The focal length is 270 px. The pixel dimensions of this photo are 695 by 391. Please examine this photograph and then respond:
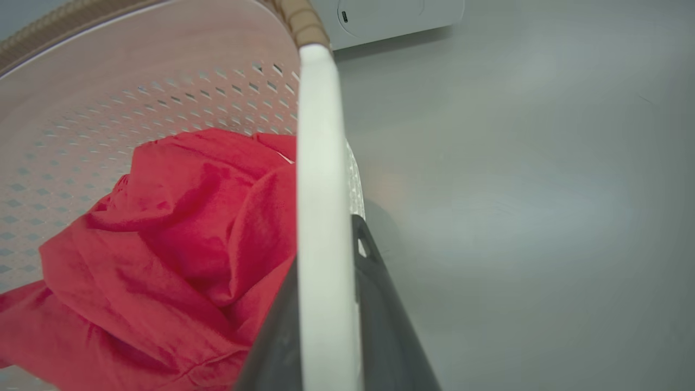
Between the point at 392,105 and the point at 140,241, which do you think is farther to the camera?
the point at 392,105

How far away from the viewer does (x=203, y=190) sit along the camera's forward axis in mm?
175

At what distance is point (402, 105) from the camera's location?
22.4 cm

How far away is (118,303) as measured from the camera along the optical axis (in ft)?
0.451

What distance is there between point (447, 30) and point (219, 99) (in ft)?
0.622

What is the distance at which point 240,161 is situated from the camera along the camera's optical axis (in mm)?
181

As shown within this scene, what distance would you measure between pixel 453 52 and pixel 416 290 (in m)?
0.196

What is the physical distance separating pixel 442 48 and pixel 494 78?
5.0 cm

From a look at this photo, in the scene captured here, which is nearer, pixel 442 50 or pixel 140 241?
pixel 140 241

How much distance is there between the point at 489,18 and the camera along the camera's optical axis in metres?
0.212

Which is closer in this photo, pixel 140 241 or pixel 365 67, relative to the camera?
pixel 140 241

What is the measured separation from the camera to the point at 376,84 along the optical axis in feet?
0.763

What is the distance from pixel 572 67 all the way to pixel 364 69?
0.163 m

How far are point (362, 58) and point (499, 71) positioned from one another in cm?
11.4

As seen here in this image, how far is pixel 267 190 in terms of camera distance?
0.156 m

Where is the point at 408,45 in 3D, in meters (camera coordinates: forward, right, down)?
(0.229, 0.052, -0.147)

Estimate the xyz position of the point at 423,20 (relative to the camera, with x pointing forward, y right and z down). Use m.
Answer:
(0.220, 0.063, -0.163)

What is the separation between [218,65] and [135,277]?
0.133 metres

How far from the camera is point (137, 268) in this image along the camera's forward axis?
0.148 meters

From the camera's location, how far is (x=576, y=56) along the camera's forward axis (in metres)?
0.196

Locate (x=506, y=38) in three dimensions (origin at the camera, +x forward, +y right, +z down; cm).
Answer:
(20.9, 12.7, -14.2)
